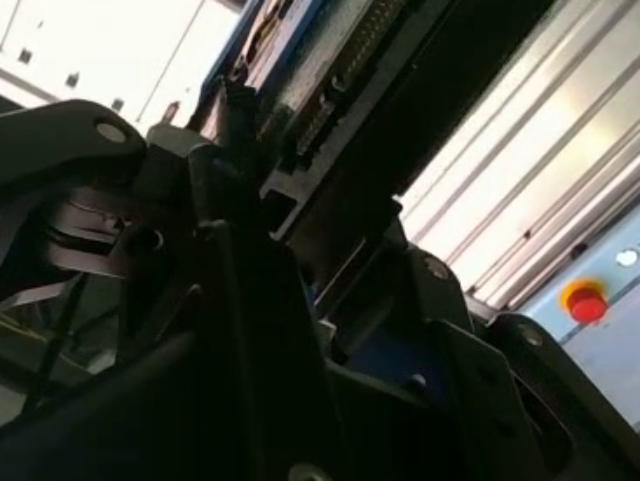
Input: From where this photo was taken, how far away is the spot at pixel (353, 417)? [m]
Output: approximately 0.087 metres
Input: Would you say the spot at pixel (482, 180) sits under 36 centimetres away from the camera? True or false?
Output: false
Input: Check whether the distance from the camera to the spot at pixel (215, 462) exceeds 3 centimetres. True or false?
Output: true
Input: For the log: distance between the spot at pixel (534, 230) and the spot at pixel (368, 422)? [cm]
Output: approximately 56.6 centimetres
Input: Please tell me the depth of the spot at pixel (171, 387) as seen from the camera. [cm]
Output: approximately 7.7 centimetres
